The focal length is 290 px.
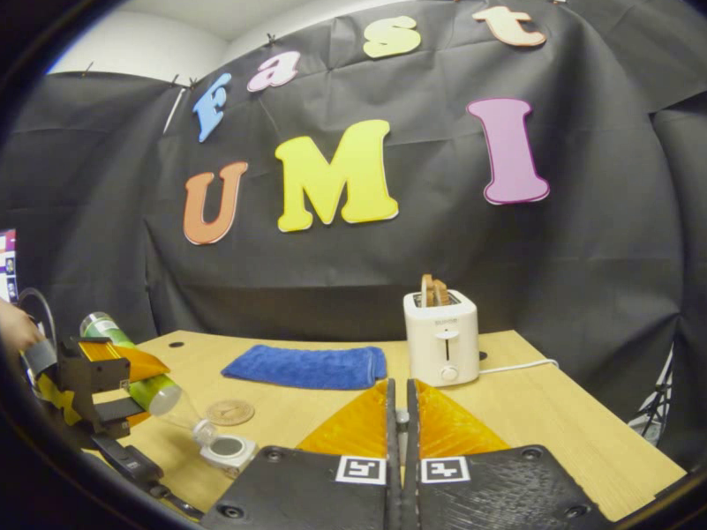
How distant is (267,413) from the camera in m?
0.402

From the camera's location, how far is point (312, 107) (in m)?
0.750

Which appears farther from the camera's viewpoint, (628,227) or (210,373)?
(210,373)

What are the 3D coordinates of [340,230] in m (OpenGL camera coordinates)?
(-0.034, 0.096, -0.705)

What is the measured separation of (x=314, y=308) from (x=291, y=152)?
504mm

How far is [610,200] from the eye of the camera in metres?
0.409

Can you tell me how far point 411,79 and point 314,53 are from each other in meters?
0.455

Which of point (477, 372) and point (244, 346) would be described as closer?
point (477, 372)

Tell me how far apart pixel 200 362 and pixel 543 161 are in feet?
3.229

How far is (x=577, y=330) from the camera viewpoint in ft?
1.568

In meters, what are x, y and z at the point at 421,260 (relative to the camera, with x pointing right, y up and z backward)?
(0.154, 0.011, -0.633)

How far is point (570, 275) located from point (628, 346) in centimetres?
25.3

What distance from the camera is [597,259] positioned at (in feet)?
1.450

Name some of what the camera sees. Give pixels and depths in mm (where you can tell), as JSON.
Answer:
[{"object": "teapot", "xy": [229, 451]}, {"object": "folded blue towel", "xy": [304, 368], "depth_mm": 556}, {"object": "white toaster", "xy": [441, 338], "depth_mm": 404}, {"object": "bottle", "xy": [157, 394]}, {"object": "coaster", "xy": [229, 412], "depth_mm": 392}, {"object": "wooden table", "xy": [543, 434], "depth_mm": 231}]

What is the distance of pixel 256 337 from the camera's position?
2.682 feet

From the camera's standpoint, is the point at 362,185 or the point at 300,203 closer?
the point at 362,185

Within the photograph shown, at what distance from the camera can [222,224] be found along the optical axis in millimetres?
840

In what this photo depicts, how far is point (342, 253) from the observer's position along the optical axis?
0.702 metres
